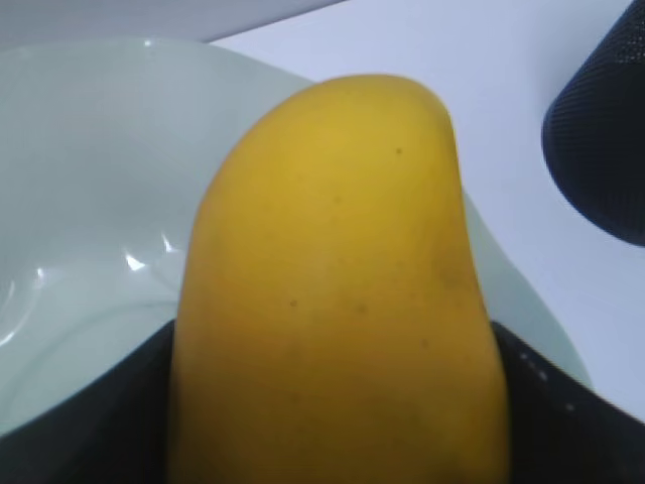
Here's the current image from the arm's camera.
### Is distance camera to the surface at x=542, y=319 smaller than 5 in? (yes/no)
No.

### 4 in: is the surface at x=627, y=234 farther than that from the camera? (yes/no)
Yes.

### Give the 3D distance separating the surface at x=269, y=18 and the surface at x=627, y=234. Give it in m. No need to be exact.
0.16 m.

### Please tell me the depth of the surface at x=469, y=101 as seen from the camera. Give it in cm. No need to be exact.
20 cm.

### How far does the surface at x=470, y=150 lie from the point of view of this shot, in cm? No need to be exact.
19 cm.

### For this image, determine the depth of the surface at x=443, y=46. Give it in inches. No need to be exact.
8 in.

